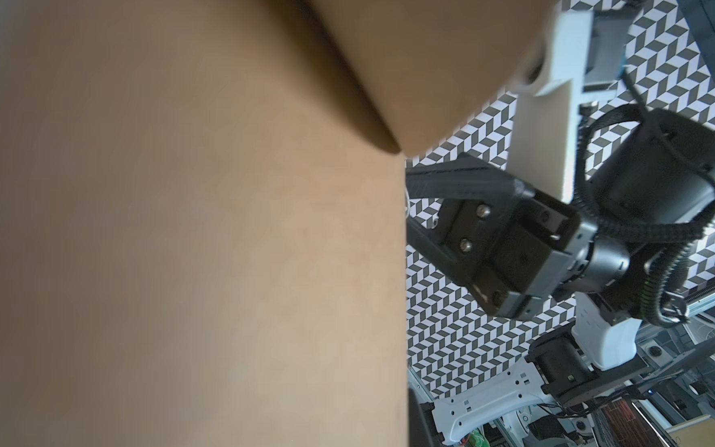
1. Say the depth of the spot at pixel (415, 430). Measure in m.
0.064
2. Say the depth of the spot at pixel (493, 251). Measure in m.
0.151
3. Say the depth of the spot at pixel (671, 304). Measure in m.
0.182
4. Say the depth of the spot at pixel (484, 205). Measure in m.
0.146
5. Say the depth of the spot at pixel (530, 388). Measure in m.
0.369
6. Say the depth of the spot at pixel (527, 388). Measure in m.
0.370
